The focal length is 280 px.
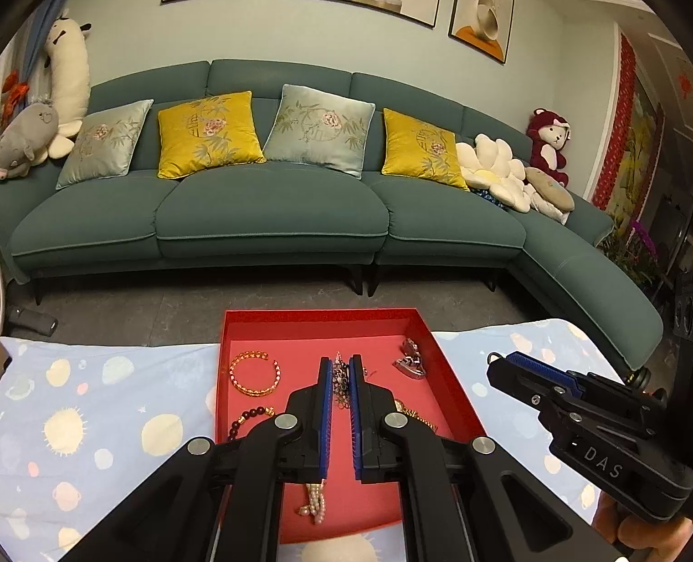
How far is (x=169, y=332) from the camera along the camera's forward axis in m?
0.766

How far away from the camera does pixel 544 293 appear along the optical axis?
0.979 metres

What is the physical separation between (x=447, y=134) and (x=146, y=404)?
155.1 cm

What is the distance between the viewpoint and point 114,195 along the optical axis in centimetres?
65.2

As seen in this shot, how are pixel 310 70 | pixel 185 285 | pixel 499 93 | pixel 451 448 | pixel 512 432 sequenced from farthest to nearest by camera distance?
pixel 499 93 > pixel 310 70 > pixel 185 285 > pixel 512 432 > pixel 451 448

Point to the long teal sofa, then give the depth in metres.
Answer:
[269,210], 0.748 metres

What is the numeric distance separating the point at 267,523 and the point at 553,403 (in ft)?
0.427

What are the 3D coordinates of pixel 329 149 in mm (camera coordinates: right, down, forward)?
(-66, -527, 1043)

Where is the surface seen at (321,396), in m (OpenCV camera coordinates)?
(-0.009, 0.040, 0.093)

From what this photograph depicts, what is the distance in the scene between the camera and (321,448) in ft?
0.236

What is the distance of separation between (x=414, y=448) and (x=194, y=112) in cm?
125.3

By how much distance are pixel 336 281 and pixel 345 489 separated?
37.58 inches

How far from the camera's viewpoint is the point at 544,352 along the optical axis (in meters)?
0.399

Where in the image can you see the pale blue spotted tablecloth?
[91,401]

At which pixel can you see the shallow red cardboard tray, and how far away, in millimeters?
(451, 378), 280 millimeters

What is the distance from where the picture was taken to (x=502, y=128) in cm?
147.8

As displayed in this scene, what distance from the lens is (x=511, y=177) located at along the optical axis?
141.1cm

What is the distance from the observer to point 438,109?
4.334 feet

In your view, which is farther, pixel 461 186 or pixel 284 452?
pixel 461 186

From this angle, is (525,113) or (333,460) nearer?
(333,460)

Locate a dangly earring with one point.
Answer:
(340, 383)
